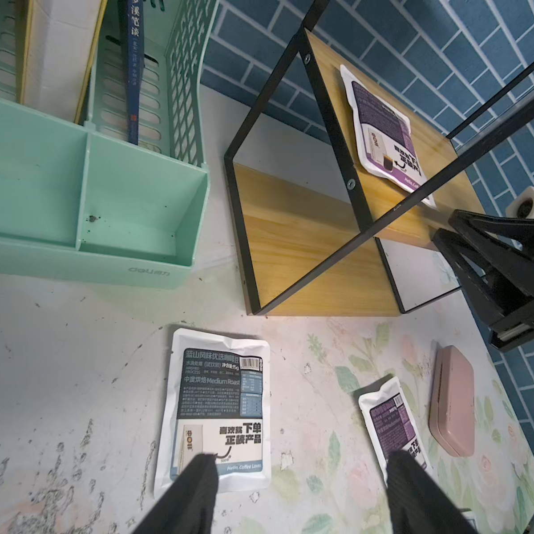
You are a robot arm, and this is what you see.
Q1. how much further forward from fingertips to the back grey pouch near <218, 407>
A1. About 12.3 cm.

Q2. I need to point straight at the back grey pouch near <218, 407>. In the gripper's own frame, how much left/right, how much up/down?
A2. 7.1 cm left; 11.4 cm down.

